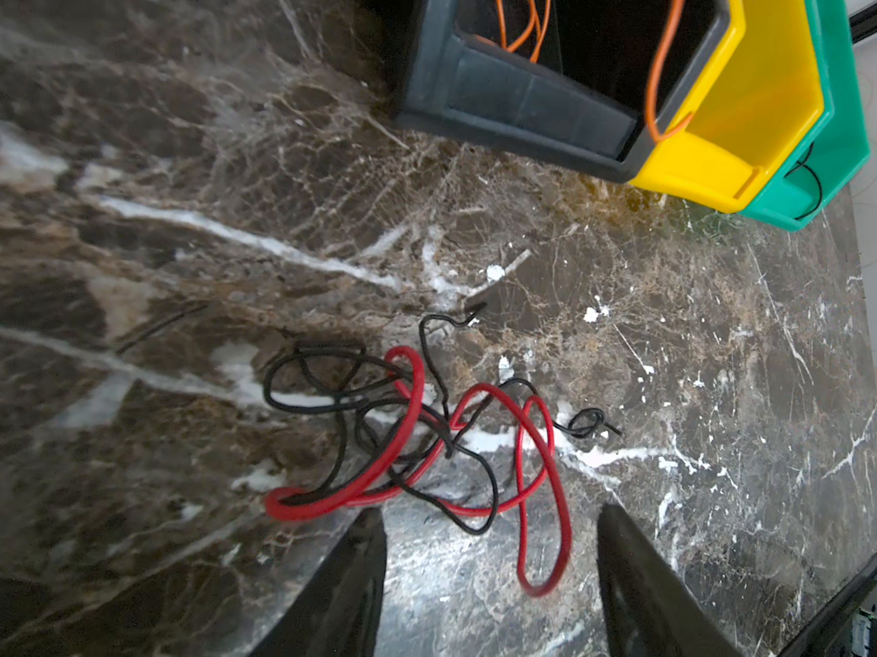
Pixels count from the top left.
Since the green plastic bin @ column 833, row 153 won't move, the black plastic bin @ column 555, row 110 must go to the right in the image to meet it.
The green plastic bin @ column 833, row 153 is offset from the yellow bin @ column 717, row 163, in the camera's directions, by 14 centimeters right, 4 centimeters up and 9 centimeters forward.
Along the camera's depth axis, the black plastic bin @ column 555, row 110 relative to the green plastic bin @ column 833, row 153 is closer.
